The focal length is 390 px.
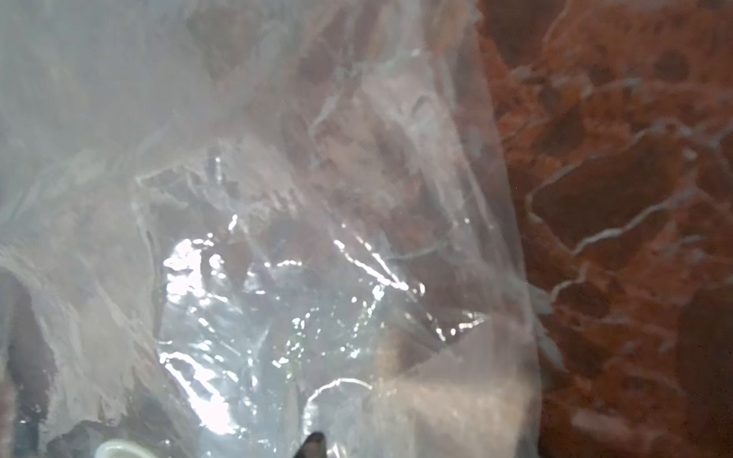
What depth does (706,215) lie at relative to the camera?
0.204 ft

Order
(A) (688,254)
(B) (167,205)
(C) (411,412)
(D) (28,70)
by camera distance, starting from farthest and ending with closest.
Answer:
(D) (28,70) > (B) (167,205) > (C) (411,412) > (A) (688,254)

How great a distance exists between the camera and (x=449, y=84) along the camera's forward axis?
81 millimetres

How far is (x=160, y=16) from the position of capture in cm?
11.7

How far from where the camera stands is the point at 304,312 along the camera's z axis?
0.118 m

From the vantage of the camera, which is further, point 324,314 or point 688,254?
point 324,314

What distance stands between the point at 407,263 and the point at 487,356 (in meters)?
0.028

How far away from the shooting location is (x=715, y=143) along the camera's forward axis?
0.059m

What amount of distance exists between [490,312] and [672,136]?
0.049 meters

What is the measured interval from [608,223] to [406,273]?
0.047 metres

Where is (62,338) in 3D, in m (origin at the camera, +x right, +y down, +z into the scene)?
(-0.123, 0.042, 0.180)

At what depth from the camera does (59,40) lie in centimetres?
13.9

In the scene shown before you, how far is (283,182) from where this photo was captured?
0.362 ft

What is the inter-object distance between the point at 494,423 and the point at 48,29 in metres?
0.175

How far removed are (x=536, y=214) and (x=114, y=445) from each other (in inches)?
7.39

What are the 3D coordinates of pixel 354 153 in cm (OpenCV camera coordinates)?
(-0.2, -1.7, 9.7)

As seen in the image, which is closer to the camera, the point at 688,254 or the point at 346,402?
the point at 688,254

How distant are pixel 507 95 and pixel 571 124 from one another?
1.4cm

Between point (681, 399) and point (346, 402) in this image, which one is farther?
point (346, 402)

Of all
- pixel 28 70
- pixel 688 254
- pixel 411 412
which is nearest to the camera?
pixel 688 254

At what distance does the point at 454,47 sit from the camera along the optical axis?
80 mm

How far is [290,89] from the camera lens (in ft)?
0.334

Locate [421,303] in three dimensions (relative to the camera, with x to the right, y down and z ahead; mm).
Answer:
(15, 18, 97)
